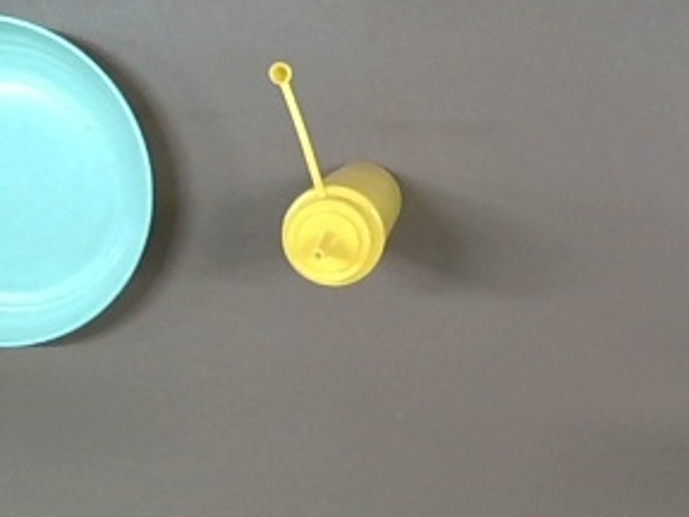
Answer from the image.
1. How far off is the surface at 582,324 from whoever took this picture?
[a] 1003mm
[b] 562mm
[c] 1791mm
[d] 315mm
b
2. From the camera, how far is the surface at 15,230?
[a] 296mm
[b] 607mm
b
3. distance camera the surface at 472,190
[a] 325mm
[b] 960mm
[c] 559mm
c
4. Could you estimate how far the surface at 400,278 is from the camera?
[a] 1302mm
[b] 576mm
[c] 866mm
b
5. please estimate depth for the surface at 333,269
[a] 305mm
[b] 435mm
b
6. Do you think the surface at 589,185 or the surface at 3,477 is closer to the camera?
[a] the surface at 589,185
[b] the surface at 3,477
a
